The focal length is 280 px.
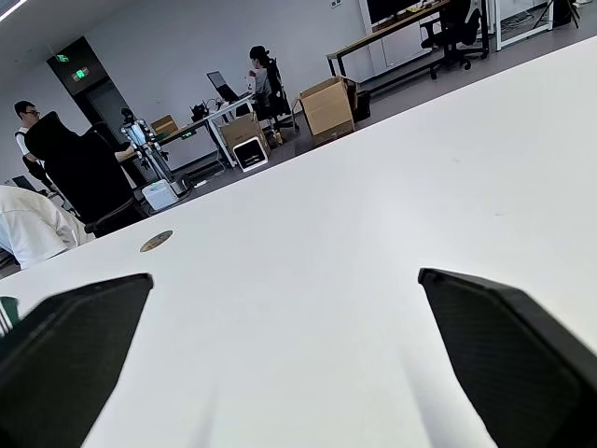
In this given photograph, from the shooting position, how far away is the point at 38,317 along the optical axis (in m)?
0.058

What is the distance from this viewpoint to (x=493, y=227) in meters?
0.212

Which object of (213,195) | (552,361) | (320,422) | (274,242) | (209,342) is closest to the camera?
(552,361)

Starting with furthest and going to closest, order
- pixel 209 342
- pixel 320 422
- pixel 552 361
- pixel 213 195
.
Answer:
pixel 213 195
pixel 209 342
pixel 320 422
pixel 552 361

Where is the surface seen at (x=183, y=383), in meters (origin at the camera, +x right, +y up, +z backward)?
(-0.081, -0.099, -0.204)

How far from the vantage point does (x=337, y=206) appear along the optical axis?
1.063 ft

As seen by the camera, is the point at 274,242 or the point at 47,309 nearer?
the point at 47,309

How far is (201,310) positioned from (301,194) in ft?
0.666

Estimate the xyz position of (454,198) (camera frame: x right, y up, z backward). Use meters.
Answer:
(0.144, 0.043, -0.257)

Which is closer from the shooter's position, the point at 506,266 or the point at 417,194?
the point at 506,266

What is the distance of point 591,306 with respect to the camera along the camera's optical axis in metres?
0.143

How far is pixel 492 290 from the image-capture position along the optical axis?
0.229 ft

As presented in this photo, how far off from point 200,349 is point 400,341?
152 millimetres

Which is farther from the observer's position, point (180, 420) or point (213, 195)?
point (213, 195)

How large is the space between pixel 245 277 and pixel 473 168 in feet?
0.820

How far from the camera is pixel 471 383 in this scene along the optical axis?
7.6 centimetres

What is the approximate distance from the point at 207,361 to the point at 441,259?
0.188m

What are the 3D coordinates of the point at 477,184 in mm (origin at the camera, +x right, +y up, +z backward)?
(166, 56, -260)

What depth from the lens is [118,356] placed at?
7.9cm

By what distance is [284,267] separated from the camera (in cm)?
26.9

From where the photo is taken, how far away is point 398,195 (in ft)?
0.966

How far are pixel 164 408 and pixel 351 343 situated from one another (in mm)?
133

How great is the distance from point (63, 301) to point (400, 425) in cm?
14.0
